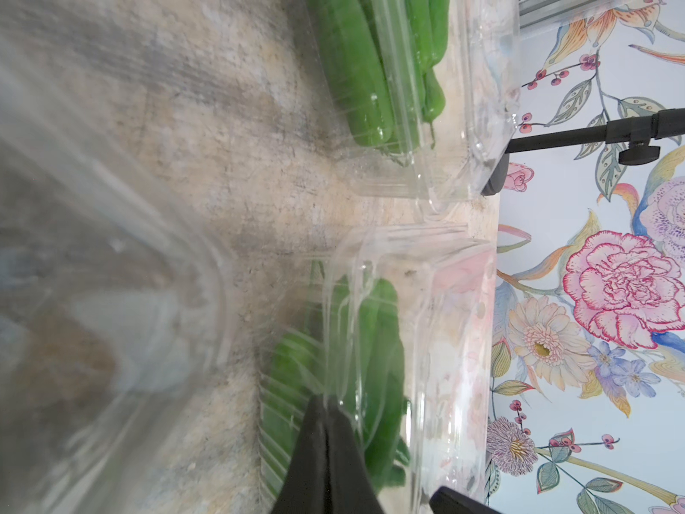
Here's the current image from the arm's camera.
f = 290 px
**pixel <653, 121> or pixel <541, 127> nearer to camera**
pixel <653, 121>

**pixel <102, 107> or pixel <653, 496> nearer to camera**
pixel <102, 107>

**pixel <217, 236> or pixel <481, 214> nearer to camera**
pixel <217, 236>

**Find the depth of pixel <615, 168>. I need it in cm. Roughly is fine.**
45

